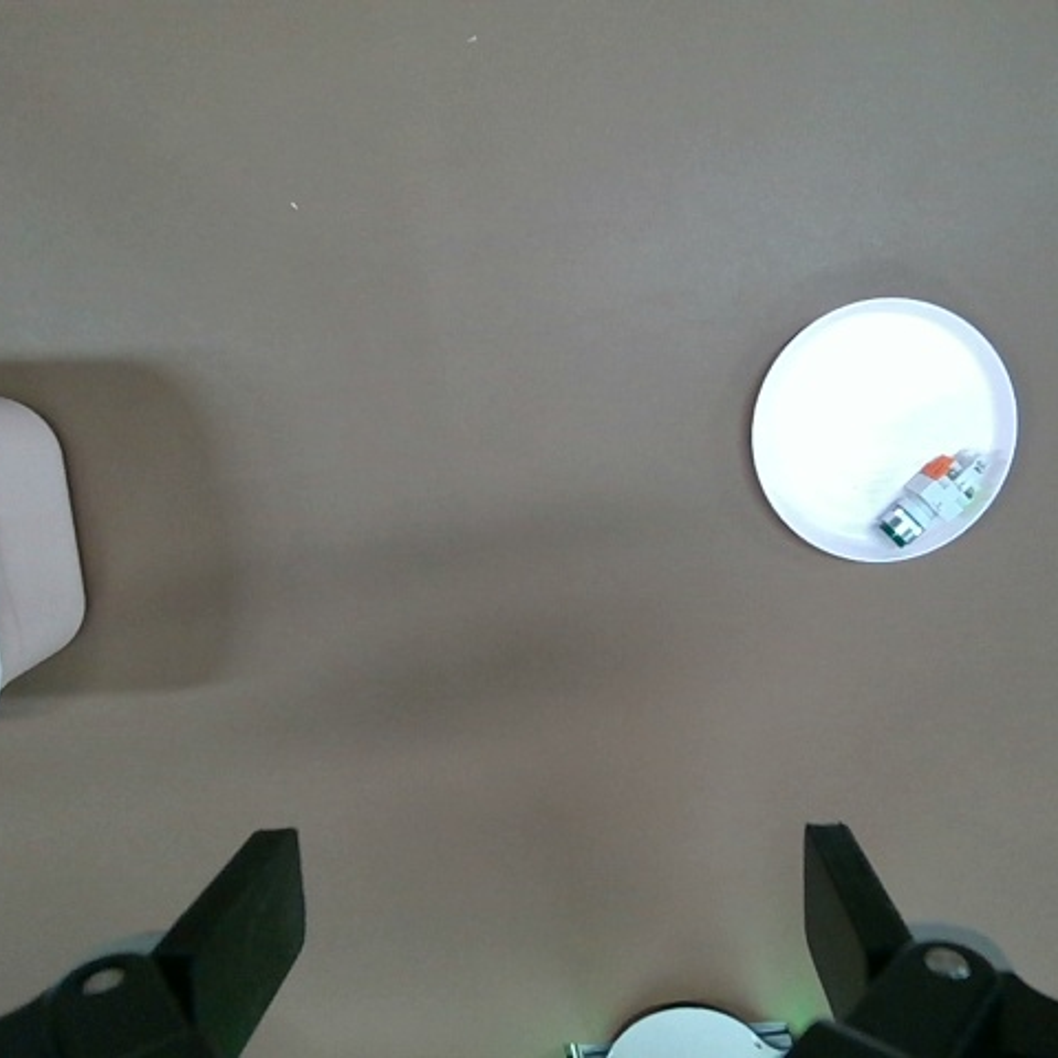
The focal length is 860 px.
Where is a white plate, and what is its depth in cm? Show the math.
Location: (891, 384)
Opposite edges: (789, 525), (979, 334)
Apparent size = √((979 − 789)² + (525 − 334)²) = 269 px
Physical size ≈ 18.6 cm
Distance from the camera = focal length × physical size ÷ apparent size = 860 × 18.6 ÷ 269 = 59.5 cm
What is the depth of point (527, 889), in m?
0.691
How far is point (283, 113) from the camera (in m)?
0.584
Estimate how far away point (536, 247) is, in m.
0.597
